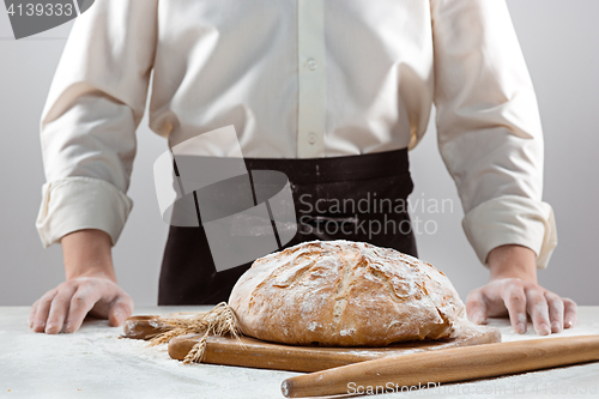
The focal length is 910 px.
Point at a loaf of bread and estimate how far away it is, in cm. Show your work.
Position in the image: (344, 296)
Edge pixels: (231, 294), (461, 303)
Apparent size = √((461 - 231)² + (303 - 294)²) = 230 px
Physical size ≈ 25.7 cm
Distance from the camera = focal length · physical size / apparent size = 910 · 25.7 / 230 = 101.7 cm
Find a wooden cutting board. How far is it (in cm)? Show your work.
Position in the image: (297, 352)
Edge pixels: (125, 334), (495, 342)
Apparent size = √((495 - 125)² + (342 - 334)²) = 370 px
Physical size ≈ 40.0 cm
Distance from the camera = focal length · physical size / apparent size = 910 · 40.0 / 370 = 98.4 cm
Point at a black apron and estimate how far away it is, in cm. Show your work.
Position in the image: (319, 216)
Edge pixels: (161, 278), (410, 177)
Apparent size = √((410 - 161)² + (278 - 177)²) = 269 px
Physical size ≈ 45.2 cm
Distance from the camera = focal length · physical size / apparent size = 910 · 45.2 / 269 = 152.9 cm
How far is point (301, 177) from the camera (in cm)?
150.1
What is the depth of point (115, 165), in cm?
151.2
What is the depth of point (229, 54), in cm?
151.6
